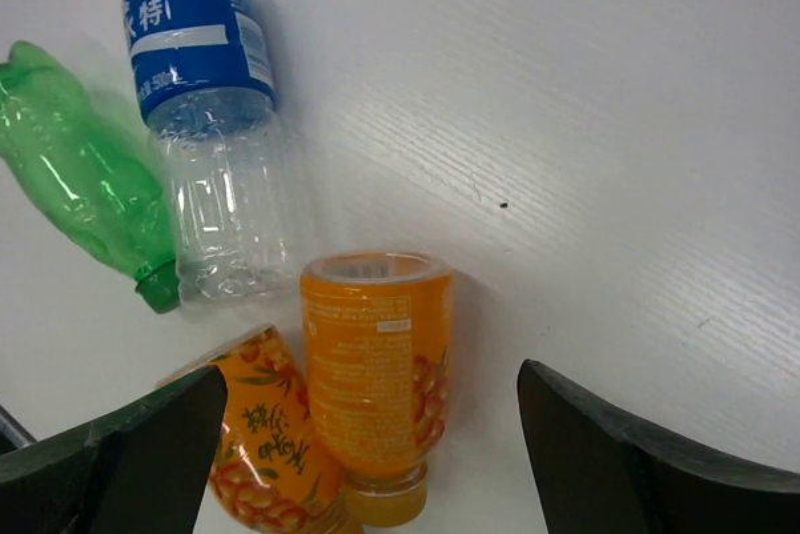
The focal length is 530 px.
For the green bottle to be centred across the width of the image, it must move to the right.
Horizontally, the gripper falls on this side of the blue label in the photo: right
